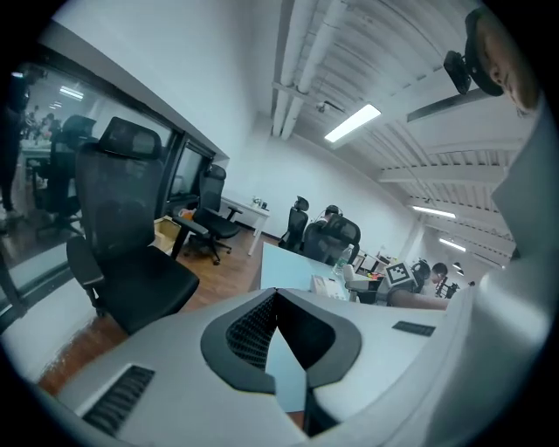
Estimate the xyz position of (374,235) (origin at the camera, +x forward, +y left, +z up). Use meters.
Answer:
(3.520, -2.946, -0.374)

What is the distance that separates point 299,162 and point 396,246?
173.60 inches

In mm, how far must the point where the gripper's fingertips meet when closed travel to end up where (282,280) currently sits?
475

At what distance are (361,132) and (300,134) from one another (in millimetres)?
1403

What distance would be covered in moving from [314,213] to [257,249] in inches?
65.90

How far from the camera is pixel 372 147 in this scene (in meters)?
2.408

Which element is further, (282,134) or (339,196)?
(339,196)

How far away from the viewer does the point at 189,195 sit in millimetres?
1891

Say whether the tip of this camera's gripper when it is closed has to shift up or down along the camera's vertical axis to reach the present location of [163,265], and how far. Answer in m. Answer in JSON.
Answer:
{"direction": "down", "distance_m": 0.199}

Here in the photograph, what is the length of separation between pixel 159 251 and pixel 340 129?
8.454 feet

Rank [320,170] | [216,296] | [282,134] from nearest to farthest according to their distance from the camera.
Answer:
[216,296], [282,134], [320,170]

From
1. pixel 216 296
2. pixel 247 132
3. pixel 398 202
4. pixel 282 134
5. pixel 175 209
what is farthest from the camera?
pixel 398 202

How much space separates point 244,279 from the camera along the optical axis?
4.931ft

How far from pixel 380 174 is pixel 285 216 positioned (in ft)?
10.253

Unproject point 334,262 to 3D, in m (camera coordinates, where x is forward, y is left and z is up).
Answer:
(0.972, -0.441, -0.310)

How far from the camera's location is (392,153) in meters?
2.195

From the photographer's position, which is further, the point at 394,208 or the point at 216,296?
the point at 394,208

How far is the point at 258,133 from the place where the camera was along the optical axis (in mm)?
2631

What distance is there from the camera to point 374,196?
3.325 meters

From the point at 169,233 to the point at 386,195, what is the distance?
5187 millimetres

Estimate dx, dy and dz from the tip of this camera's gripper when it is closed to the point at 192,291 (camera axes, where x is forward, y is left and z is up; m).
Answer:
(0.515, 0.495, -0.335)

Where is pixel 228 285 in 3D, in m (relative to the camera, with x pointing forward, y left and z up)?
(1.308, 0.540, -0.675)

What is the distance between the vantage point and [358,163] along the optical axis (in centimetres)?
308.6

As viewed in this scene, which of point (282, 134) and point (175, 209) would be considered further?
point (282, 134)

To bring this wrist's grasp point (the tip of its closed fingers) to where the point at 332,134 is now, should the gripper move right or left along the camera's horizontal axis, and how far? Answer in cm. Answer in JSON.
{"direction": "right", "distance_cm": 90.4}

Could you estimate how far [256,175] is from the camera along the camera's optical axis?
283.0 centimetres

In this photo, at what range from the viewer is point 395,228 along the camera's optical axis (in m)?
3.600
